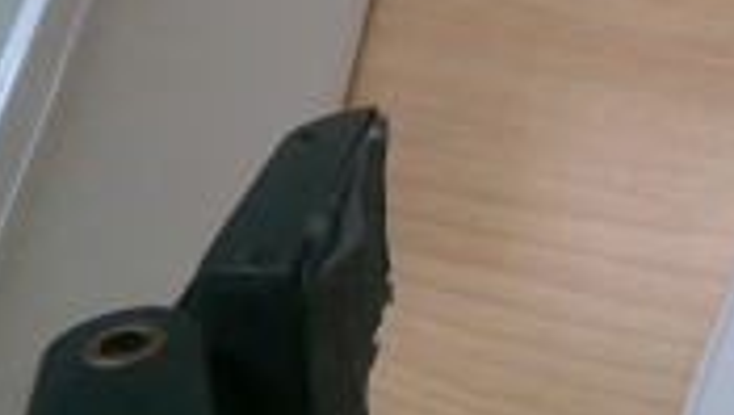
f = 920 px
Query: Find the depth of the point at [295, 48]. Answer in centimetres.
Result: 30.0 cm
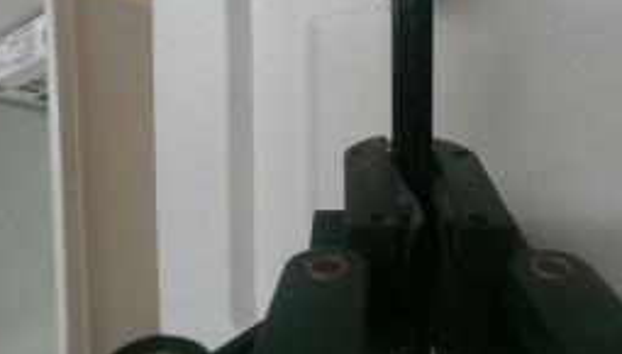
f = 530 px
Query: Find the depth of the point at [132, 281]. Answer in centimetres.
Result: 29.7 cm
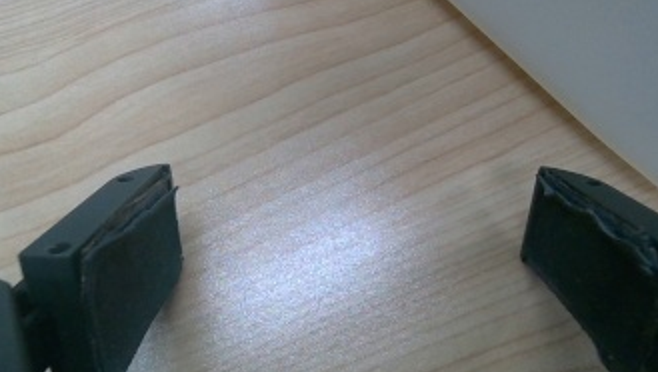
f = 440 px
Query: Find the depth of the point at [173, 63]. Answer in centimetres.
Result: 12.5 cm
